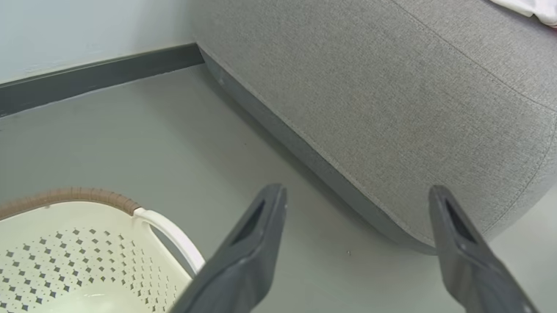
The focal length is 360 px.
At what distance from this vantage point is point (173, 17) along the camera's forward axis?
2.083 ft

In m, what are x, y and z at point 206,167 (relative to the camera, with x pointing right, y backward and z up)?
(-0.105, -0.568, -0.018)

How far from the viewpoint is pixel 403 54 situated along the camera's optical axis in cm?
35.8

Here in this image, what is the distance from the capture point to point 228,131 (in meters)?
0.629

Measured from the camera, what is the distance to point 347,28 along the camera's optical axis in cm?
38.9

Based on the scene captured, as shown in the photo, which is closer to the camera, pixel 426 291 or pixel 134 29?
pixel 426 291

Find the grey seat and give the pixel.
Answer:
(381, 65)

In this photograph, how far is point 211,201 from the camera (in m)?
0.531

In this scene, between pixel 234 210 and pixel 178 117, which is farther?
pixel 178 117

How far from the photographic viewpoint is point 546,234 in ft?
2.028

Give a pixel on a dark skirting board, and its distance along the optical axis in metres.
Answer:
(28, 95), 0.562 metres

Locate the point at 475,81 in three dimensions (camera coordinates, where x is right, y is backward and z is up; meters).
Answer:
(0.191, -0.324, 0.075)

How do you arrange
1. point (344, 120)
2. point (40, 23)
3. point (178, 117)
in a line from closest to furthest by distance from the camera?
point (344, 120) < point (40, 23) < point (178, 117)

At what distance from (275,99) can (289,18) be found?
0.109m

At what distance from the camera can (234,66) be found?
0.535m

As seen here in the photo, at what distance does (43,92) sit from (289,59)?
36.2 centimetres

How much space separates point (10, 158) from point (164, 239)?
0.928 ft

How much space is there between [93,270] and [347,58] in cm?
35.0

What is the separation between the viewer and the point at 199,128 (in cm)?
62.0
